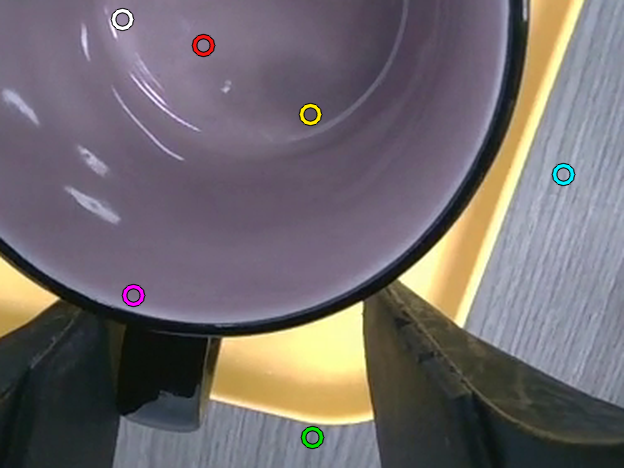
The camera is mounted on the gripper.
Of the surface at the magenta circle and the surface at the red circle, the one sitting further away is the surface at the red circle.
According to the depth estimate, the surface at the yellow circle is 14.8 centimeters from the camera.
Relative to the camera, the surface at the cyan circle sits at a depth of 19.4 centimeters.
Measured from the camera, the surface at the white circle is 14.0 centimeters away.
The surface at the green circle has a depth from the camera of 23.1 centimeters.
